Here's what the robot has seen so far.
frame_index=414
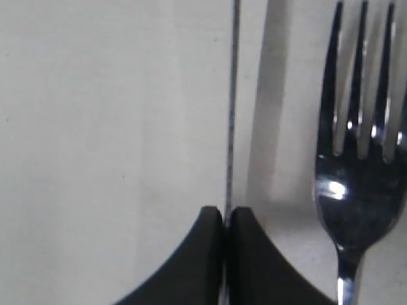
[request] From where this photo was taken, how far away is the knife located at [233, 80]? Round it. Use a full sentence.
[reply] Measured from the camera, the knife located at [233, 80] is 12 cm away.
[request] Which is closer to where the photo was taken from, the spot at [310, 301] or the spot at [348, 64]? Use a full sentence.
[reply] Weighing the spot at [310, 301] against the spot at [348, 64] for camera distance, the nearer is the spot at [310, 301].
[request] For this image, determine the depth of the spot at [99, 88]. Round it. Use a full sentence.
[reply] Judging by eye, the spot at [99, 88] is 14 cm from the camera.
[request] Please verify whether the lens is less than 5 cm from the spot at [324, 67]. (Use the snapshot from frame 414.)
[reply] No.
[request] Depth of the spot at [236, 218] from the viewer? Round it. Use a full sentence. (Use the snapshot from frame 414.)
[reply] The spot at [236, 218] has a depth from the camera of 11 cm.
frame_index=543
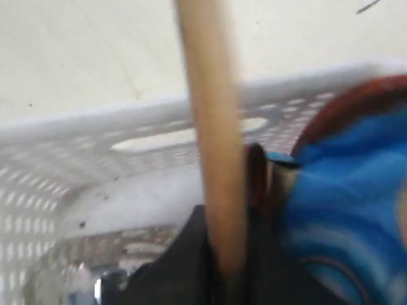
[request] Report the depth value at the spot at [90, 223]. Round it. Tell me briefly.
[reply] The camera depth at the spot at [90, 223] is 19 cm.
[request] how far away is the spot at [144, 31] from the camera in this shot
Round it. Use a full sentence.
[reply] In this image, the depth of the spot at [144, 31] is roughly 20 cm.
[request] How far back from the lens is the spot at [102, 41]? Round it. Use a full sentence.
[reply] The distance between the lens and the spot at [102, 41] is 20 cm.
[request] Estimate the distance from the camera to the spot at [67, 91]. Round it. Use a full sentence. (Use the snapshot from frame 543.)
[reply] The camera is separated from the spot at [67, 91] by 20 cm.
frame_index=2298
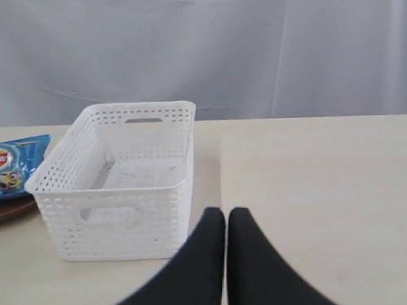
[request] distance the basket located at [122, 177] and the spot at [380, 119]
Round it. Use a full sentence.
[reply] A string stretched from the basket located at [122, 177] to the spot at [380, 119] would measure 43 cm.
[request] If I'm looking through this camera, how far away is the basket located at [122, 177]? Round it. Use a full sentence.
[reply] Judging by eye, the basket located at [122, 177] is 55 cm from the camera.
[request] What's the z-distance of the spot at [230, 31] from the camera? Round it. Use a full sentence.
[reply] The range from the camera to the spot at [230, 31] is 97 cm.
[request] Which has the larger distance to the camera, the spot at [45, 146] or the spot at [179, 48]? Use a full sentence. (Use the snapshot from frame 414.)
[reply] Comparing the spot at [45, 146] with the spot at [179, 48], the object at greater depth is the spot at [45, 146].
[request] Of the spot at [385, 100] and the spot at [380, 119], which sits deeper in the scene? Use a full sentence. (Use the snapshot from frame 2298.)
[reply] Of the spot at [385, 100] and the spot at [380, 119], the one farther from the camera is the spot at [385, 100].
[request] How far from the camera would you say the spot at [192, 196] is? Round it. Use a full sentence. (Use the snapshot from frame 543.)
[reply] Along the camera's viewing axis, the spot at [192, 196] is 19 cm out.
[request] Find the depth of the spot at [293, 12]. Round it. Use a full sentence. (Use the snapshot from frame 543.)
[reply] The spot at [293, 12] appears at a camera distance of 21 cm.
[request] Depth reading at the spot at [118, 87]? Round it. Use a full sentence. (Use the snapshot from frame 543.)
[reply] Seen from the camera, the spot at [118, 87] lies at a depth of 20 cm.
